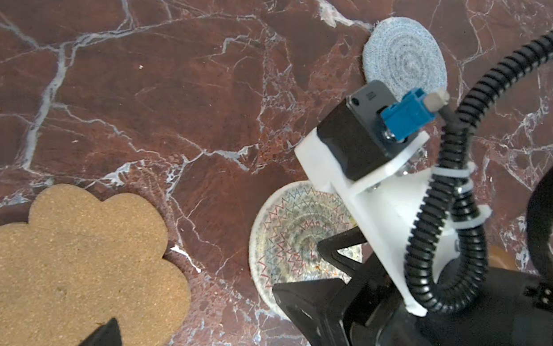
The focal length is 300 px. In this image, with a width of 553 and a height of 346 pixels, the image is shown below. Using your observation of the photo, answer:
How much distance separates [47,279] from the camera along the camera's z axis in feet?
0.566

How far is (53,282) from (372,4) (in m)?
0.357

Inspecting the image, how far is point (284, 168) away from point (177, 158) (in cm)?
8.8

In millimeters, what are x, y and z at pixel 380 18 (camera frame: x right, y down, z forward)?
(107, -151, 321)

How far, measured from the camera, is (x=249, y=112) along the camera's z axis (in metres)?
0.247

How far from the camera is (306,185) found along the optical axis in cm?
25.5

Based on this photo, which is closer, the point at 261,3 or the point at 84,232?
the point at 84,232

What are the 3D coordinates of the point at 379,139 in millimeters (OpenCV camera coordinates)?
(41, -13, 127)

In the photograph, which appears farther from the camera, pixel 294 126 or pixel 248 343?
pixel 294 126

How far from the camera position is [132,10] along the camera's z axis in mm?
216

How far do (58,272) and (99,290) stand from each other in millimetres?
27

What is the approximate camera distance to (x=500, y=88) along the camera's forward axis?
12.3 cm

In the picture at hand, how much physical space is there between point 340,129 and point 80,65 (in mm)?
183

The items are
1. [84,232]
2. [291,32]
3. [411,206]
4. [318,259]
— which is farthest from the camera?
[291,32]

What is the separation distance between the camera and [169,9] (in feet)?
0.746

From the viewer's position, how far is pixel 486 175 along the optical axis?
0.364 meters

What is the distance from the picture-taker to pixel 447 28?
36.4 cm

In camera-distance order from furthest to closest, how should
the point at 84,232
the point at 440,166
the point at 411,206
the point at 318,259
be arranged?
the point at 318,259, the point at 84,232, the point at 411,206, the point at 440,166

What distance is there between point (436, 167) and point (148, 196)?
0.579 ft

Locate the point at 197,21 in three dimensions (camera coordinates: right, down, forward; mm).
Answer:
(-64, -114, 236)

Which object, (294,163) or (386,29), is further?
(386,29)

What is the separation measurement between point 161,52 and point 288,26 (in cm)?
11.7

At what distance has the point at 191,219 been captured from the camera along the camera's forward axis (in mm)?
219
